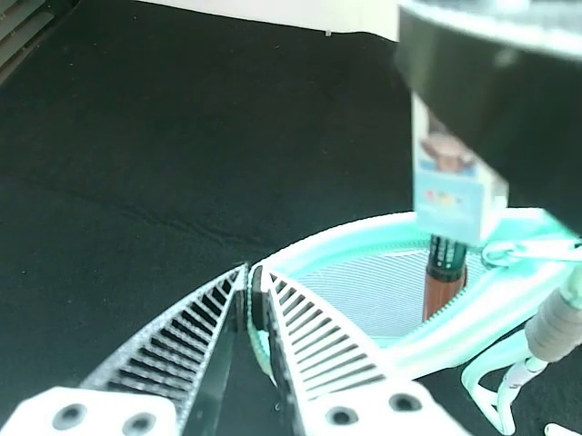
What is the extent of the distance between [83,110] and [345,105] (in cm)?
30.5

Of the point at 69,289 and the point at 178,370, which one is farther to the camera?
the point at 69,289

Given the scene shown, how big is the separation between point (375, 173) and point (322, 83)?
137 millimetres

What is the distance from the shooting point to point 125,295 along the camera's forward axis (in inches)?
15.28

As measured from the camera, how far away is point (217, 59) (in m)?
0.52

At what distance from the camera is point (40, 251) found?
40.6 centimetres

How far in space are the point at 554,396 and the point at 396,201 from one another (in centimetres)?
21.0

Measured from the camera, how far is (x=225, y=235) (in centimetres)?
41.4

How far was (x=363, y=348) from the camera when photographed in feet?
0.30

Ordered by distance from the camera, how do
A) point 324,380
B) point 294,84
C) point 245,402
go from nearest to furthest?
point 324,380
point 245,402
point 294,84

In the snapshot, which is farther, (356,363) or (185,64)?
(185,64)

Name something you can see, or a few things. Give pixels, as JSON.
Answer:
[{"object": "open pouch", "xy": [364, 273]}]

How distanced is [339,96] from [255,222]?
189 millimetres

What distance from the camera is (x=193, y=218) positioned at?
423 mm

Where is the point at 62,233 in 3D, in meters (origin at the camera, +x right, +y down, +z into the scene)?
(-0.218, 0.021, 0.413)

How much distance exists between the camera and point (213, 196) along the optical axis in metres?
0.43

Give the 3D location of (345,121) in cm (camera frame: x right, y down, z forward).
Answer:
(7.3, -10.5, 47.6)

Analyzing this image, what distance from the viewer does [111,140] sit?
1.524ft
